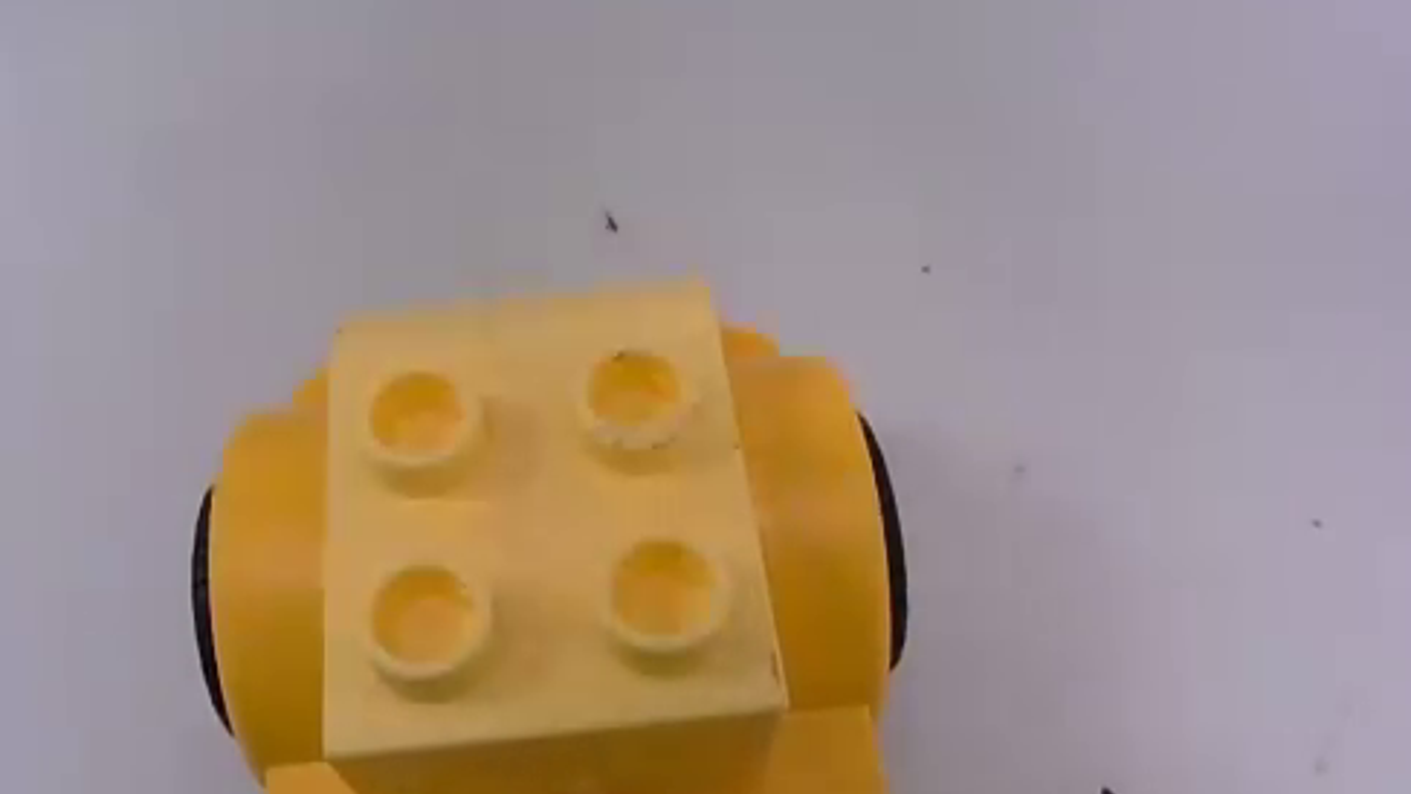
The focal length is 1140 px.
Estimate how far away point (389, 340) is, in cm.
8.7
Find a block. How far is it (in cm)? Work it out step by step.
Position in the image: (551, 618)
Edge pixels: (324, 576), (753, 530)
Apparent span = sqrt((753 - 324)^2 + (576 - 530)^2) = 431 px
Physical span: about 3.0 cm
Depth = focal length * physical span / apparent span = 1140 * 3.0 / 431 = 7.9 cm
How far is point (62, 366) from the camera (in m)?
0.142
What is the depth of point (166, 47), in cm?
17.2
